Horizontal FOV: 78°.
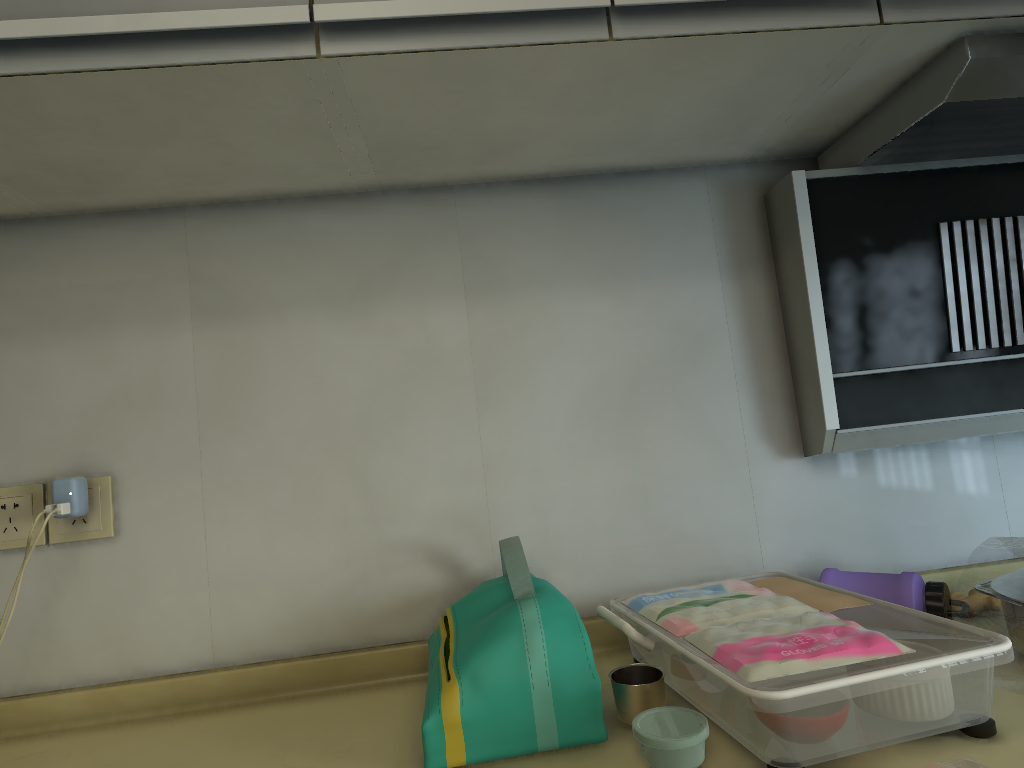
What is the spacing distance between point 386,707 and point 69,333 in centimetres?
68.9

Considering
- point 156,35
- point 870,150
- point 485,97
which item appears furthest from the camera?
point 870,150

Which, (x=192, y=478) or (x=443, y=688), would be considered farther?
(x=192, y=478)

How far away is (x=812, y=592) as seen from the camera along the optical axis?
785 millimetres

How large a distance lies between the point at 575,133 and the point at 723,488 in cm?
56.0

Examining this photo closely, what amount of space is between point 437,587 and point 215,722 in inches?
12.65

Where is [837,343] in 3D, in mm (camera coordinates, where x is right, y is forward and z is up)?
(481, 931, 60)

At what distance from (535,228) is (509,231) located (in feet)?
0.134

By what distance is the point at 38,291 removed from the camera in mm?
912

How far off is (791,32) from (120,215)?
92.6cm

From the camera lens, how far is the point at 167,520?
89.2cm

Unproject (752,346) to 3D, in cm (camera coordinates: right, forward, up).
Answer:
(37.5, 98.2, 5.8)

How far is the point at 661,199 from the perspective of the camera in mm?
997

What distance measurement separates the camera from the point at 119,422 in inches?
35.47

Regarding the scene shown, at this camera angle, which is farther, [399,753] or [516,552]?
[516,552]

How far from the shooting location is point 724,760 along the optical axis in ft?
1.891

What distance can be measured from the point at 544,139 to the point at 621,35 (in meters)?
0.217

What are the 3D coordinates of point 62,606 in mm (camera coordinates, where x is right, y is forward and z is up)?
(-621, 870, -307)

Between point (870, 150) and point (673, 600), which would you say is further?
point (870, 150)

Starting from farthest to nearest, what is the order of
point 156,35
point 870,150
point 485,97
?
point 870,150 > point 485,97 > point 156,35

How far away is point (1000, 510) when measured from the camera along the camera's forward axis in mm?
984

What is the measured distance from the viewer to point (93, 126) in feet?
2.329

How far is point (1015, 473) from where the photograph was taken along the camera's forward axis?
0.992 meters
